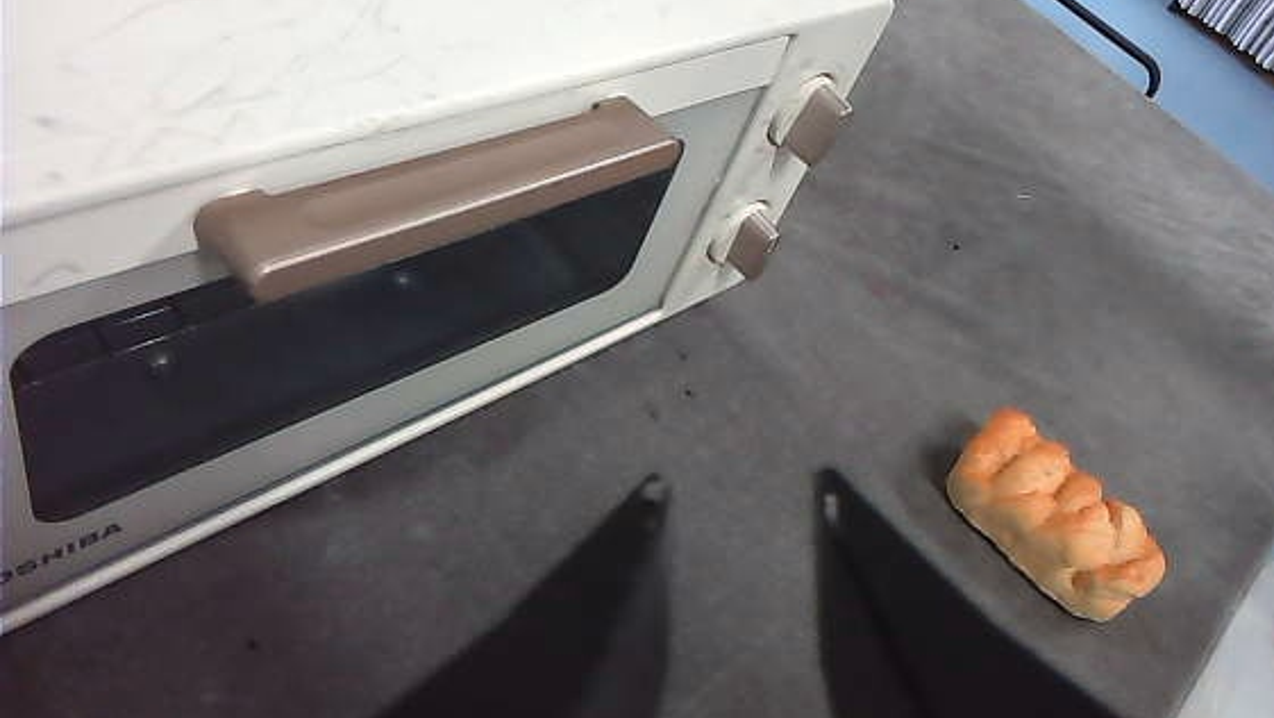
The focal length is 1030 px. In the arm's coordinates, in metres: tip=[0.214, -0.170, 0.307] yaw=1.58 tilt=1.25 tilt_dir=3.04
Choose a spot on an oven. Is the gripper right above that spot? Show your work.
Oven: pixel (341, 5)
Where the gripper would land: below the picture
Gap right in the picture ≈ -0.098 m
Gap up in the picture ≈ 0.190 m
Picture right, in the arm's axes = (cos(yaw), sin(yaw)) = (cos(1.58), sin(1.58)) = (-0.009, 1.000)
Picture up, in the arm's axes = (-sin(yaw), cos(yaw)) = (-1.000, -0.009)
Move = gap right · picture right + gap up · picture up = -0.098 · (-0.009, 1.000) + 0.190 · (-1.000, -0.009) = (-0.189, -0.100) m
Goal = tip + move = (0.214, -0.170) + (-0.189, -0.100) = (0.025, -0.270) m
Distance to move = √((-0.189)² + (-0.100)²) = 0.214 m
Lined up (within 0.02 m)? 0.214 ≥ 0.02, so no
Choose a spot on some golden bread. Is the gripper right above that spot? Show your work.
Golden bread: pixel (1054, 512)
Where the gripper would land: below the picture
Gap right in the picture ≈ 0.228 m
Gap up in the picture ≈ 0.220 m
Picture right, in the arm's axes = (cos(yaw), sin(yaw)) = (cos(1.58), sin(1.58)) = (-0.009, 1.000)
Picture up, in the arm's axes = (-sin(yaw), cos(yaw)) = (-1.000, -0.009)
Move = gap right · picture right + gap up · picture up = 0.228 · (-0.009, 1.000) + 0.220 · (-1.000, -0.009) = (-0.222, 0.226) m
Goal = tip + move = (0.214, -0.170) + (-0.222, 0.226) = (-0.008, 0.056) m
Distance to move = √((-0.222)² + 0.226²) = 0.317 m
Lined up (within 0.02 m)? 0.317 ≥ 0.02, so no
